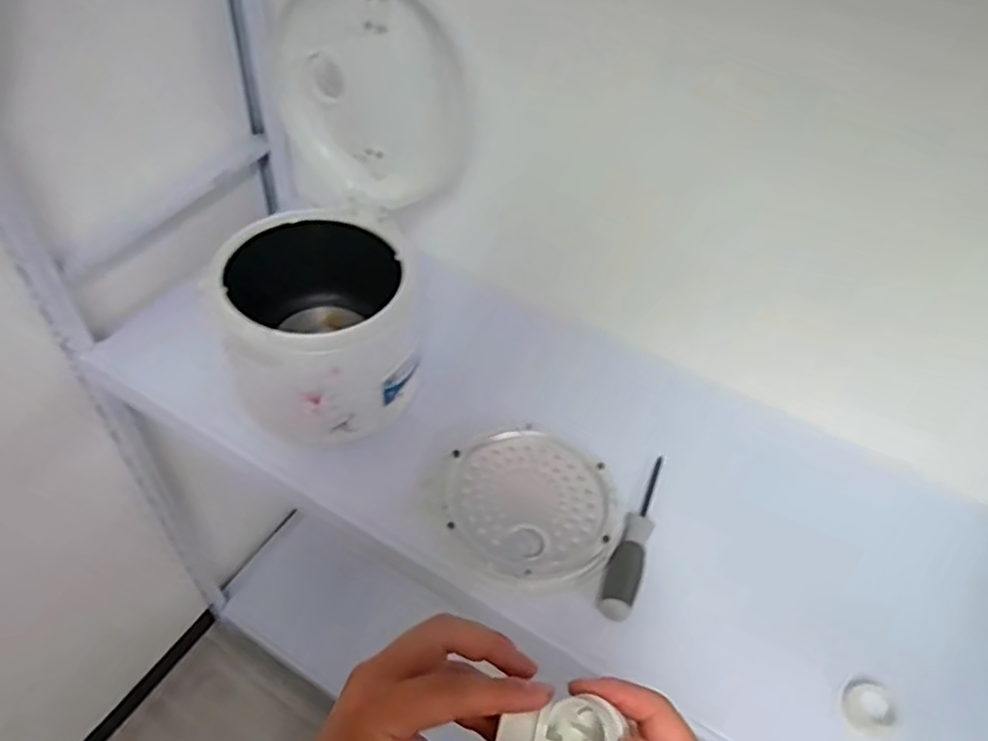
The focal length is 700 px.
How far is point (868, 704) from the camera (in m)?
0.61
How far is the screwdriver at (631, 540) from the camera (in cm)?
70.1
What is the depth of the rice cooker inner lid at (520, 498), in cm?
72.5
